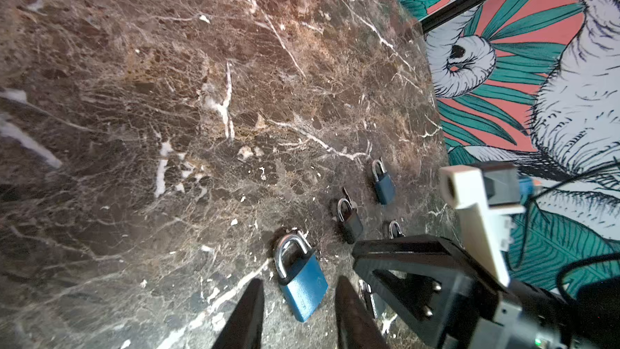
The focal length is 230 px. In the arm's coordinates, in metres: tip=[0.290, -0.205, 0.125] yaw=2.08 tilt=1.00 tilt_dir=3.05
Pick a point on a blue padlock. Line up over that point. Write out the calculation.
Blue padlock: at (304, 290)
Spot straight below the gripper: (193, 264)
Gap right in the image ≈ 0.099 m
Gap up in the image ≈ -0.028 m
Image right, in the arm's axes = (cos(yaw), sin(yaw)) = (cos(2.08), sin(2.08)) = (-0.487, 0.873)
Image up, in the arm's axes = (-sin(yaw), cos(yaw)) = (-0.873, -0.487)
Move = gap right × image right + gap up × image up = 0.099 × (-0.487, 0.873) + (-0.028) × (-0.873, -0.487) = (-0.024, 0.100) m
New position = tip + move = (0.290, -0.205) + (-0.024, 0.100) = (0.266, -0.105) m
Distance to move = √((-0.024)² + 0.100²) = 0.103 m
Lined up already (within 0.02 m)? 0.103 ≥ 0.02, so no
